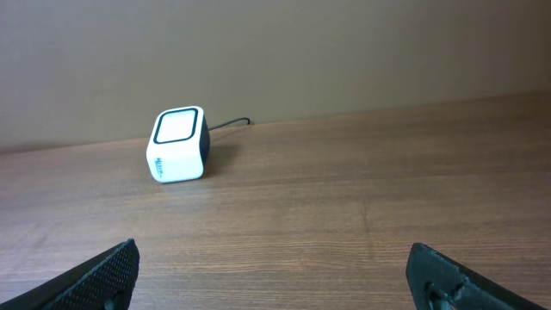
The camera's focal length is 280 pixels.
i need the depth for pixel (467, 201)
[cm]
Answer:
It's roughly 33 cm from the lens.
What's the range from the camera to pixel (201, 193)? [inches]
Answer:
17 in, roughly.
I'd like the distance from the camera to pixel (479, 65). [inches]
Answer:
21 in.
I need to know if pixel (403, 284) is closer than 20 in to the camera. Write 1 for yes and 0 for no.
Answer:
1
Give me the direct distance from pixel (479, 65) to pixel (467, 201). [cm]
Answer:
Looks like 35 cm.
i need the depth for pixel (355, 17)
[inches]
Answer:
Estimated at 20 in.
